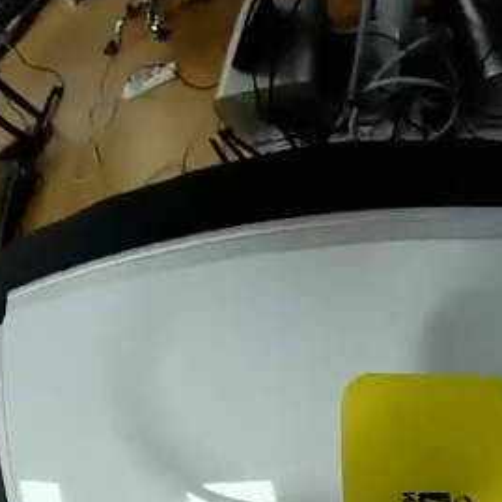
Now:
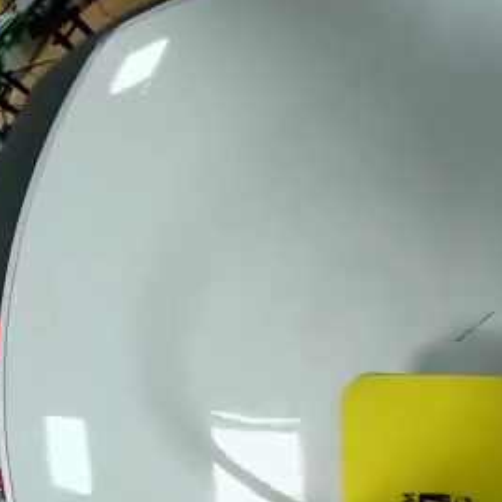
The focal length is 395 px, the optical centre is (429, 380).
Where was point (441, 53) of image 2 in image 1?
out of view
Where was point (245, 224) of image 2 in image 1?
out of view
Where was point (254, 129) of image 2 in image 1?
out of view
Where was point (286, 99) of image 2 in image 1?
out of view
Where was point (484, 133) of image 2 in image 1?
out of view
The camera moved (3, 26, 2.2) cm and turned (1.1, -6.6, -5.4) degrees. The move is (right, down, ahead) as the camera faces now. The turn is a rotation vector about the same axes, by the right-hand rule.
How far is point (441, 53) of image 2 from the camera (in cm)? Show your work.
Same point in image 1: out of view, so can't triangulate
Depth by eye ≈ 15.8 cm
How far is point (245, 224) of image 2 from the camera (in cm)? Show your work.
Same point in image 1: out of view, so can't triangulate
Depth by eye ≈ 15.8 cm
